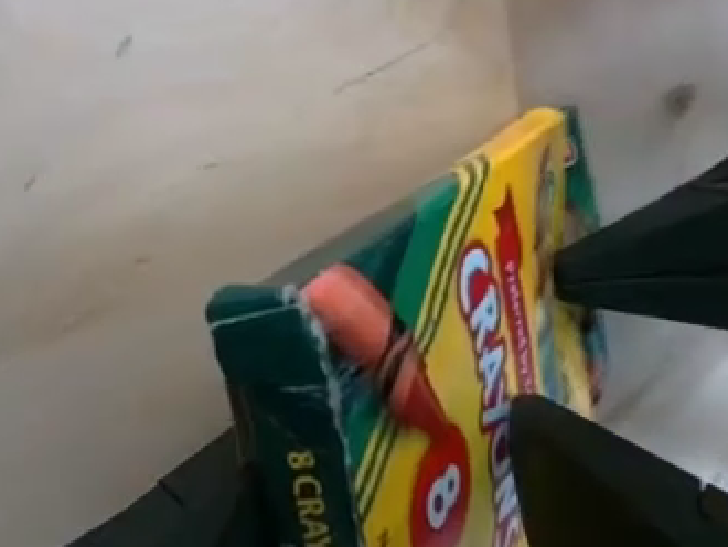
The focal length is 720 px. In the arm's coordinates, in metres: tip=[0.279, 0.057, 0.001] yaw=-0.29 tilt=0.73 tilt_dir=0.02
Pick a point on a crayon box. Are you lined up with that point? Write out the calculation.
Crayon box: pixel (382, 345)
Where the gripper would land, going straight down: (414, 419)
Error right in the picture ≈ -0.016 m
Error up in the picture ≈ 0.015 m
Picture right, in the arm's axes = (cos(yaw), sin(yaw)) = (cos(-0.29), sin(-0.29)) = (0.958, -0.286)
Picture up, in the arm's axes = (-sin(yaw), cos(yaw)) = (0.286, 0.958)
Move = error right × picture right + error up × picture up = -0.016 × (0.958, -0.286) + 0.015 × (0.286, 0.958) = (-0.011, 0.019) m
Goal = tip + move = (0.279, 0.057) + (-0.011, 0.019) = (0.268, 0.076) m
Length of the move = √((-0.011)² + 0.019²) = 0.022 m
Lined up (within 0.02 m)? 0.022 ≥ 0.02, so no
